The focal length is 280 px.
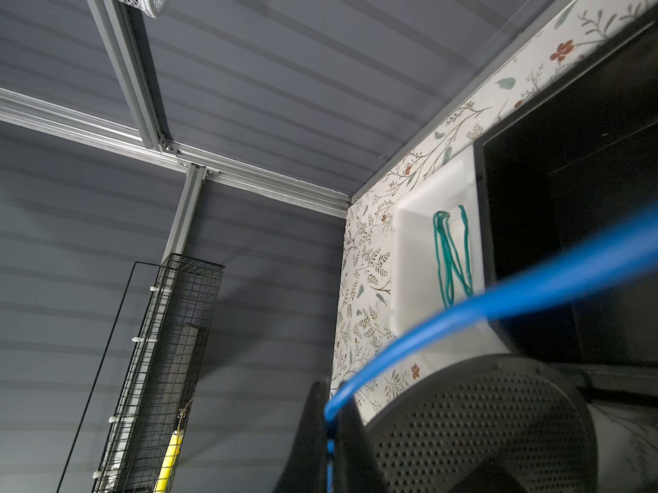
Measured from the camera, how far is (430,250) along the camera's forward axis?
32.5 cm

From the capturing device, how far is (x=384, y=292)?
0.471 m

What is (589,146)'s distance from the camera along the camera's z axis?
0.208 m

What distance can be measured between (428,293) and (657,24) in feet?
0.794

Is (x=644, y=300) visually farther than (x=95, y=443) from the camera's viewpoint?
No

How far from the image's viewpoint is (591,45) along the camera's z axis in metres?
0.230

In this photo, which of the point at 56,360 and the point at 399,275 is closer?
the point at 399,275

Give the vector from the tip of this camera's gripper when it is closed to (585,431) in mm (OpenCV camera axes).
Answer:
(143, 48, 59)

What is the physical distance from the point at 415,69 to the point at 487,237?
0.298 meters

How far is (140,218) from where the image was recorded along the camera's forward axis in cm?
59.1

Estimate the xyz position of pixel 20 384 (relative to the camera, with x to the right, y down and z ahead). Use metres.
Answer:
(-0.516, 0.217, 0.475)

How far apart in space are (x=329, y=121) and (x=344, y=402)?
49.8 cm

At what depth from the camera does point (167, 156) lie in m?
0.618

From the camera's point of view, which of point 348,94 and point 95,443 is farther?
point 95,443

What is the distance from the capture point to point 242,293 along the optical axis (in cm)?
63.2

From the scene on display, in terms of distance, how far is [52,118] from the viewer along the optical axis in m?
0.554

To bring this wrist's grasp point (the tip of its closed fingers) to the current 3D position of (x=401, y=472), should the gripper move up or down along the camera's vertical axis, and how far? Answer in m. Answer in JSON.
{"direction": "down", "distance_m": 0.047}

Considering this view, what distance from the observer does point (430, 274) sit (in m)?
0.319

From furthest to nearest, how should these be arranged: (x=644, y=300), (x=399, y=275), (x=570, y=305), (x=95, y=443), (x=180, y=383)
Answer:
(x=95, y=443)
(x=180, y=383)
(x=399, y=275)
(x=570, y=305)
(x=644, y=300)

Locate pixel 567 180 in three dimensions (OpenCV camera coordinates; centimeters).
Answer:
(19.7, -5.1, 22.4)

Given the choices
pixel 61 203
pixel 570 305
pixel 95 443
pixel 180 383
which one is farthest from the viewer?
pixel 61 203

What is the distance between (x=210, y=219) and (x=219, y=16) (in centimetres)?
38.6

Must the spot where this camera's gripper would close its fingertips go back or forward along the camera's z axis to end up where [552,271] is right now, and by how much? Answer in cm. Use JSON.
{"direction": "back", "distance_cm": 6.0}

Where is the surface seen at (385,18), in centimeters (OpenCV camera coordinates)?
(7.0, -26.1, 33.1)

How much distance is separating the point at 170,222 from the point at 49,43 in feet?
1.037

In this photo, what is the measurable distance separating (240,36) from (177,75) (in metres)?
0.147

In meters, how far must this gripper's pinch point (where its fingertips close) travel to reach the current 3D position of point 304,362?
0.591
